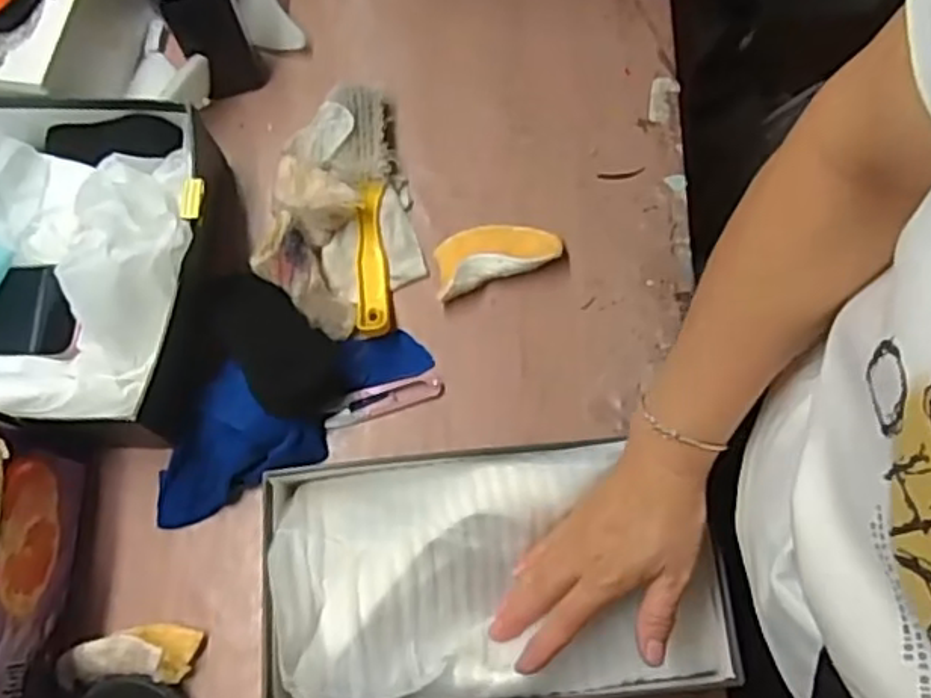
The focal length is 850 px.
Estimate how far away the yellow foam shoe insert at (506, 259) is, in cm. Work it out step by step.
Edges: (437, 291), (564, 242)
True span: about 11.1 cm
Apparent span = sqrt((564 - 437)^2 + (291 - 242)^2) = 136 px
Depth = focal length * true span / apparent span = 850 * 11.1 / 136 = 69.4 cm
